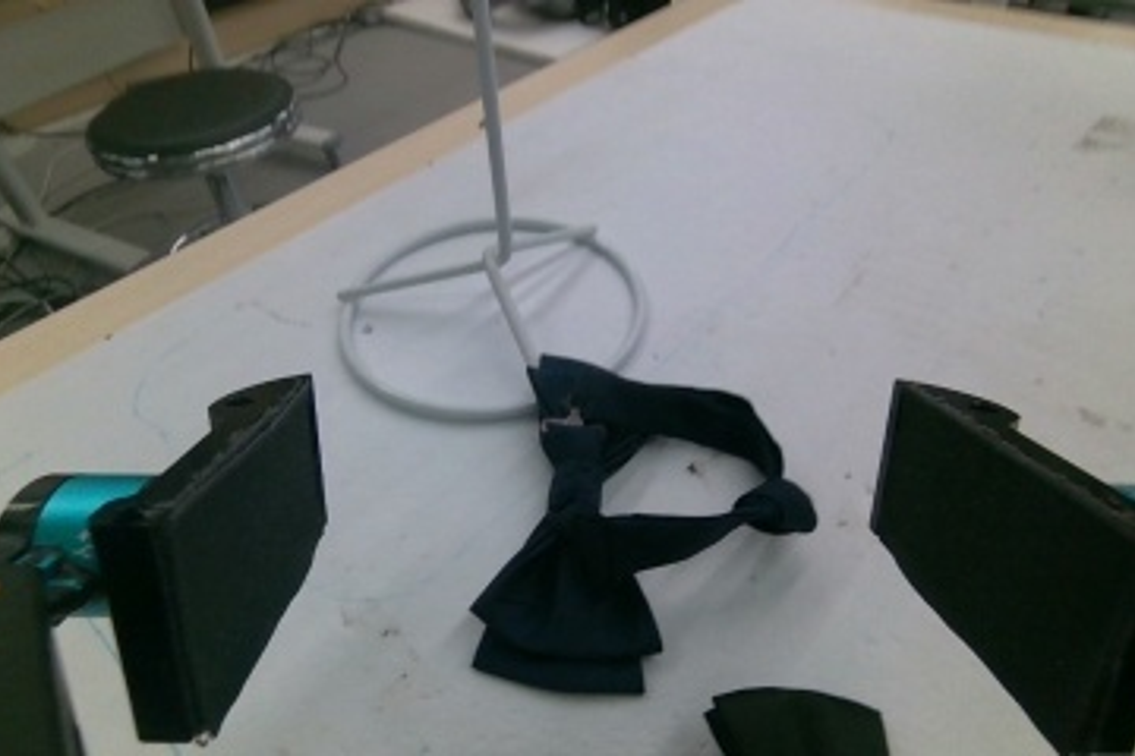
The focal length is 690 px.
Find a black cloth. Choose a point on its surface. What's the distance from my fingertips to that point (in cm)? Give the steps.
Where the fingertips would meet: at (588, 422), depth ≈ 11.4 cm
Black cloth: at (559, 606), depth ≈ 19.6 cm
Forward = object depth − fingertip depth = 19.6 − 11.4 = 8.2 cm
Right of the fingertips ≈ -0.1 cm
Down from the fingertips ≈ 5.8 cm
Distance = √(forward² + right² + down²) = √(8.2² + (-0.1)² + 5.8²) = 10.0 cm
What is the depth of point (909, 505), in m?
0.093
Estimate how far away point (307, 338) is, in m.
0.305
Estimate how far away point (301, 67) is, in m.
2.296
